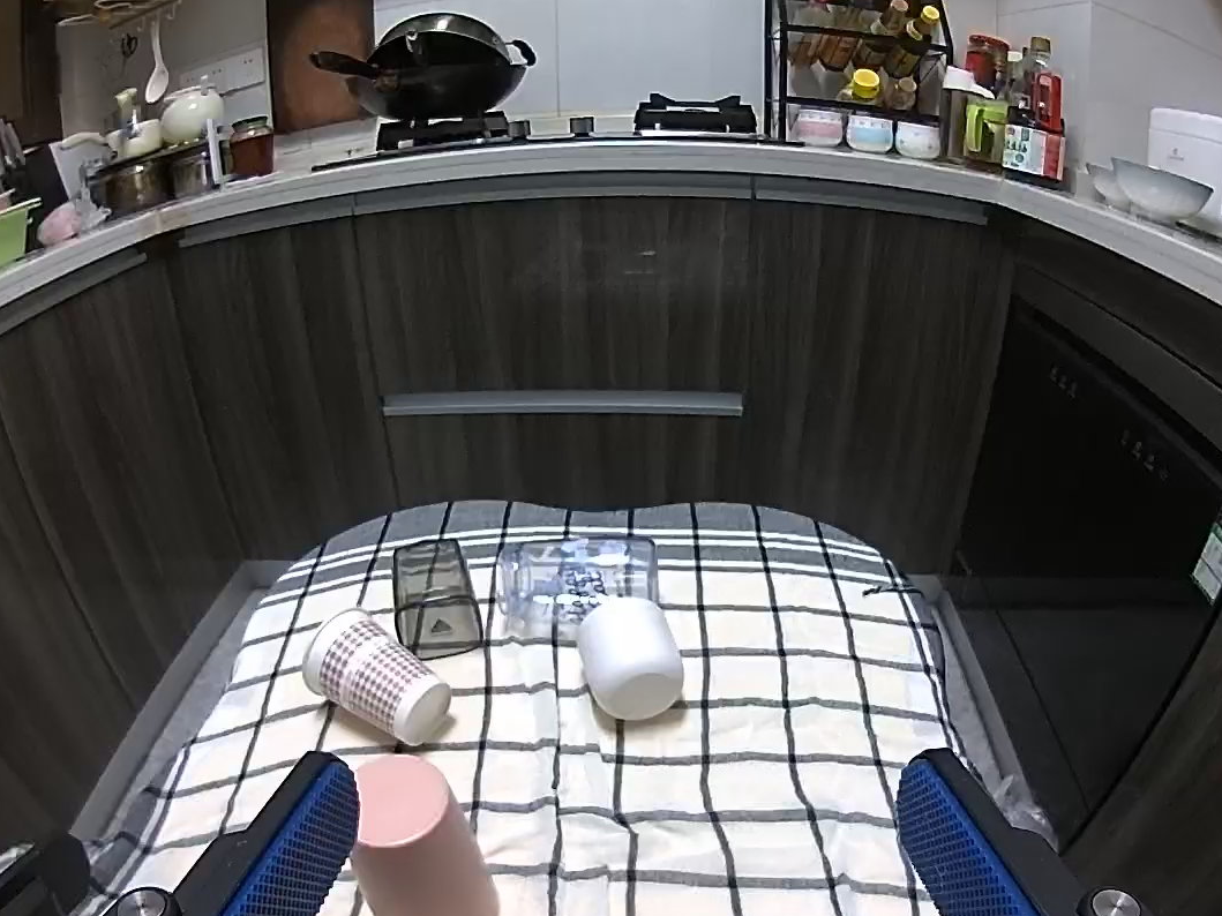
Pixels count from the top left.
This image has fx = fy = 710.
Estimate the true distance between the pink cup @ (420, 869) and the red-checked paper cup @ (357, 661). Report lengths in cm. roughly 19.3 centimeters
What gripper opening do I need for the white cup @ (626, 640)? Report lengths in cm. roughly 6.5 centimeters
What depth does the camera see the white cup @ (626, 640) at? Report lengths in cm. roughly 47.5 centimeters
